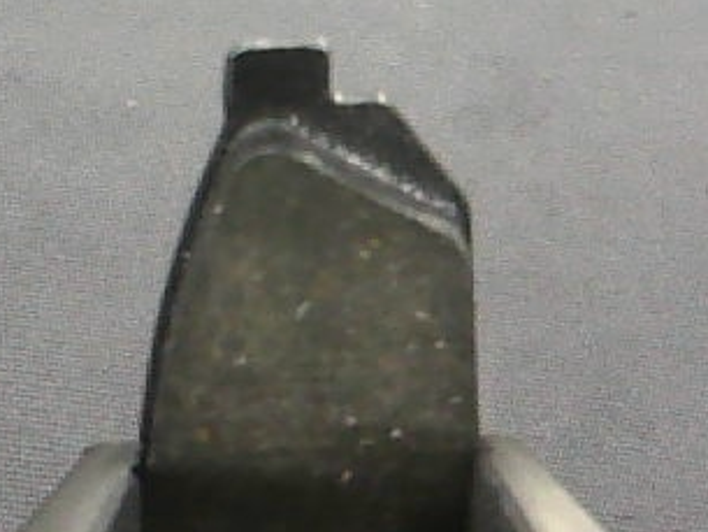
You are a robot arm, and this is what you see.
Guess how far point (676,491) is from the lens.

Its depth is about 38.8 cm.

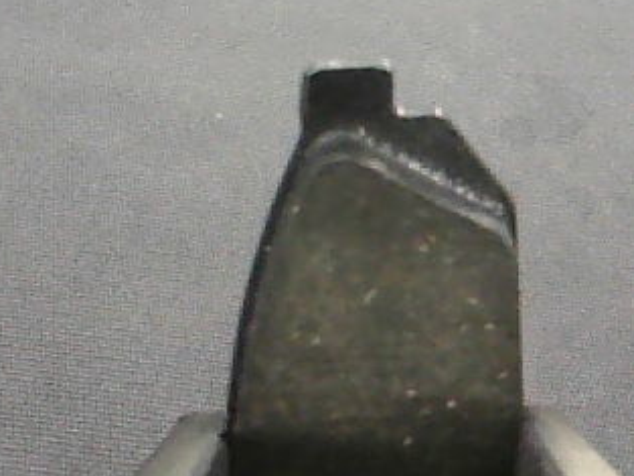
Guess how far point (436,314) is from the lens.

Its depth is about 11.6 cm.

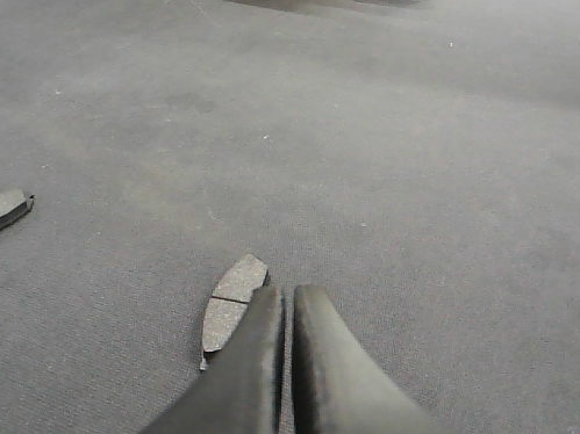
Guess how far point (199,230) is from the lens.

Its depth is about 51.6 cm.

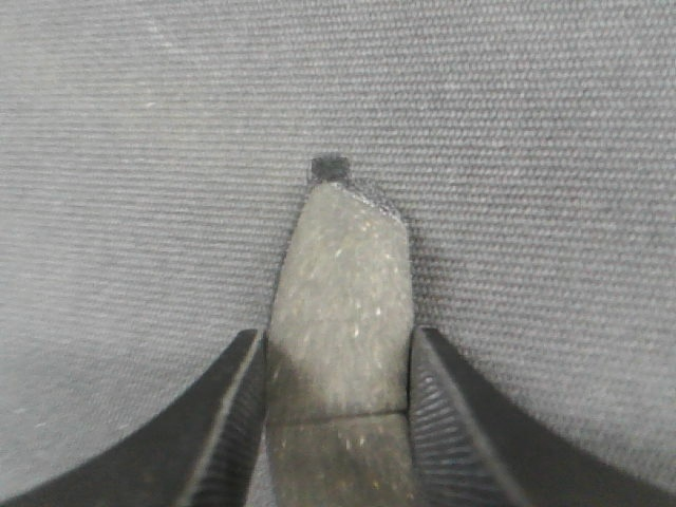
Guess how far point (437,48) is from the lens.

Its depth is about 14.5 cm.

